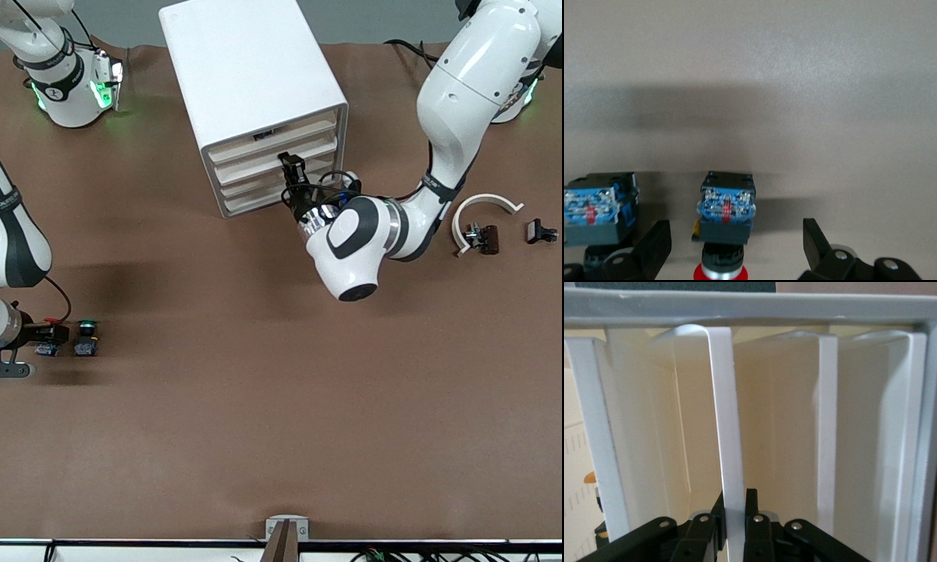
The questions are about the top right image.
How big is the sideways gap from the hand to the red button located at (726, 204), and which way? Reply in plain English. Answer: Maybe 0.006 m left.
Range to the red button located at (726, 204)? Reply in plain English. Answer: Around 0.143 m.
